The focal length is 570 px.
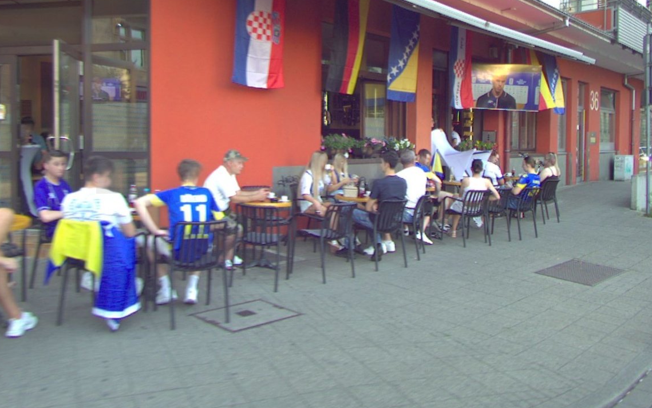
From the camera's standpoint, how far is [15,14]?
23.7 feet

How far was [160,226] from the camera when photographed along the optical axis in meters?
4.48

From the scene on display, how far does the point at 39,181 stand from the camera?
202 inches

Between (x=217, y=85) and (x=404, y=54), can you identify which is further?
(x=404, y=54)

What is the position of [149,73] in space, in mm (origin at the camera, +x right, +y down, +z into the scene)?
(-2204, -1559, 6804)

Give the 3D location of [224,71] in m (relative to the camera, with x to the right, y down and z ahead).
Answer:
(-1.32, -1.64, 7.16)

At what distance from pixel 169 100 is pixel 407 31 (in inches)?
176

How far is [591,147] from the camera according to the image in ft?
59.8

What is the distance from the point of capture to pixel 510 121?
1319 cm

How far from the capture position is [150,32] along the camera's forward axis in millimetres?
6714

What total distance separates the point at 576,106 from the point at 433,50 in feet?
25.9

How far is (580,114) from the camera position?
1713 cm

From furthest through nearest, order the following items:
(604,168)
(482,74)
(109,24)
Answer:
(604,168) > (482,74) > (109,24)

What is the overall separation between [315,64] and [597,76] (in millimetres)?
13262

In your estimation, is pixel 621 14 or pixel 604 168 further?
pixel 604 168

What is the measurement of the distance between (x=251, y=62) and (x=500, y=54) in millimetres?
7693

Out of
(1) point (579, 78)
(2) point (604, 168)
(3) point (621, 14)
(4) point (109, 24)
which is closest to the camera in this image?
(4) point (109, 24)

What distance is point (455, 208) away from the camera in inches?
342

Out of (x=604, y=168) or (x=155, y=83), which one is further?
(x=604, y=168)

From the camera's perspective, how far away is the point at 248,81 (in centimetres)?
710

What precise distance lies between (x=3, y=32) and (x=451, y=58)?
24.9 feet

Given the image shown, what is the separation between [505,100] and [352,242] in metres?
7.01

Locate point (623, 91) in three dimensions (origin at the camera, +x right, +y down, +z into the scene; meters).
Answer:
(10.35, -3.80, 20.75)
